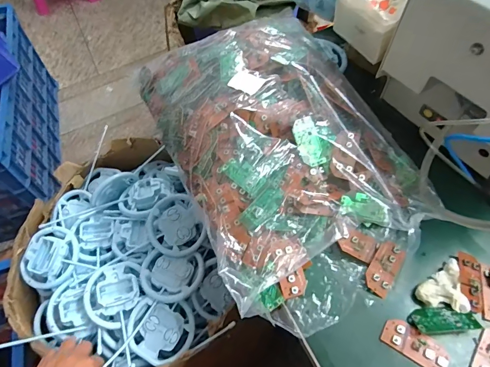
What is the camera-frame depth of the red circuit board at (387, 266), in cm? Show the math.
Edges: (396, 245), (372, 292)
Real size parallel to the image plane ≈ 5.9 cm
Size in pixels = √((396 − 372)² + (292 − 245)²) = 53 px
Focal length ≈ 350 px
Depth = focal length × real size ÷ size in pixels = 350 × 5.9 ÷ 53 = 39.0 cm
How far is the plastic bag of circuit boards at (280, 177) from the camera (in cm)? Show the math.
Edges: (214, 33), (338, 320)
Real size parallel to the image plane ≈ 39.4 cm
Size in pixels = √((338 − 214)² + (320 − 33)²) = 313 px
Depth = focal length × real size ÷ size in pixels = 350 × 39.4 ÷ 313 = 44.1 cm
